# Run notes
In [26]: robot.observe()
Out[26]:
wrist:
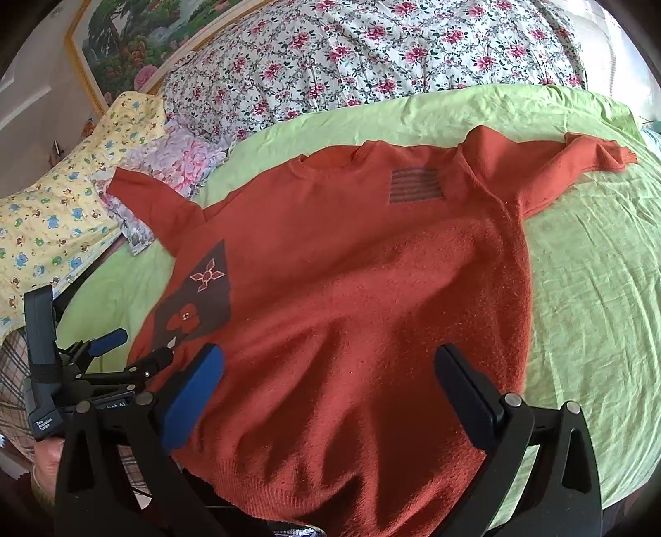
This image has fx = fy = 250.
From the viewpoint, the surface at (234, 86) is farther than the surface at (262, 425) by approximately 34.3 cm.
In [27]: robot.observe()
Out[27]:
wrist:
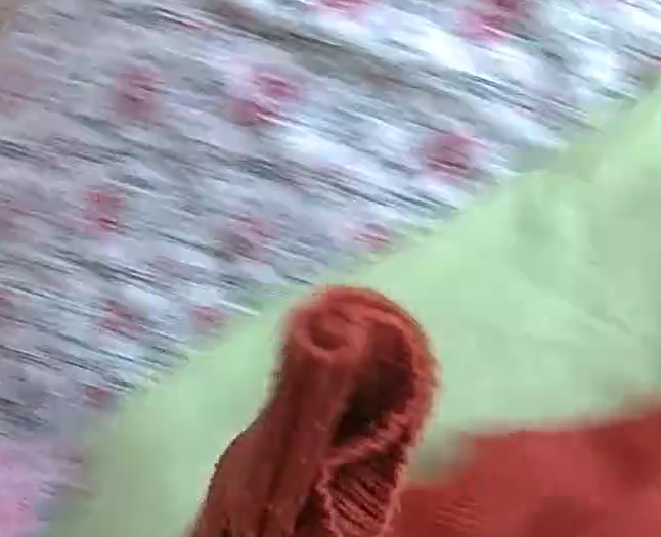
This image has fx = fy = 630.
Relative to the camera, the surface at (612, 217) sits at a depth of 36.1 cm.
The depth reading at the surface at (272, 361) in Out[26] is 19.8 cm.
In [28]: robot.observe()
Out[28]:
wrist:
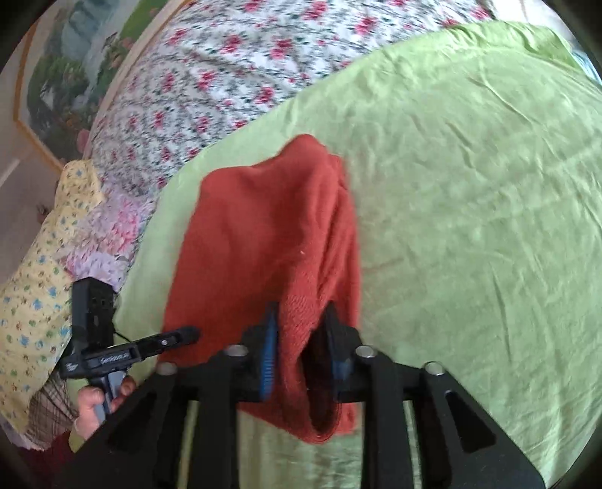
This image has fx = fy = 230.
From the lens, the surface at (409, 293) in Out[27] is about 43.4 cm away.
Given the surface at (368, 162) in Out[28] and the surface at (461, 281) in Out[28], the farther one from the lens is the surface at (368, 162) in Out[28].
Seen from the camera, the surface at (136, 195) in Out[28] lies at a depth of 62.1 cm.
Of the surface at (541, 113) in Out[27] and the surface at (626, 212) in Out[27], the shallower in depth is the surface at (626, 212) in Out[27].
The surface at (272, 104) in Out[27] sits 44.6 cm from the camera.
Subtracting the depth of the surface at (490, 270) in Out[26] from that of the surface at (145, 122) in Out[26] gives 38.1 cm.
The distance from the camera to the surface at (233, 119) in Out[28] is 44.8 cm.
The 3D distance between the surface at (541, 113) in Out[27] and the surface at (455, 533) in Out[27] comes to 29.6 cm.
